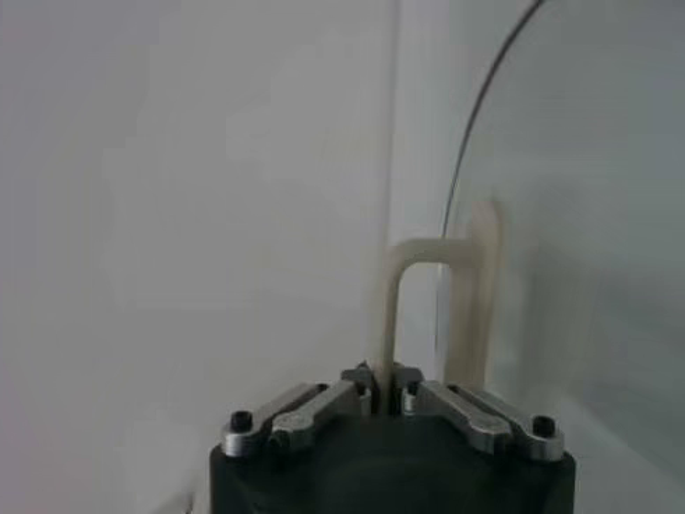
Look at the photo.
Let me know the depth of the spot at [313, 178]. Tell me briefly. Looks like 19.6 inches.
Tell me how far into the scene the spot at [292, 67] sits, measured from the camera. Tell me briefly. 18.5 inches or so.
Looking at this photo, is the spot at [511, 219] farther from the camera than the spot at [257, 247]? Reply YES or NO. NO.
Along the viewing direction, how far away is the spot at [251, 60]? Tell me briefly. 18.3 inches, roughly.
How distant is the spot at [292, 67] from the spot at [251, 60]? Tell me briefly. About 1.6 inches, straight-line.
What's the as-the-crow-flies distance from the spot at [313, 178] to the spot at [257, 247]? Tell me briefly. Estimated: 3.8 inches.
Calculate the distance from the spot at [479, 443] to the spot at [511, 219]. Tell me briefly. Roughly 5.2 inches in a straight line.
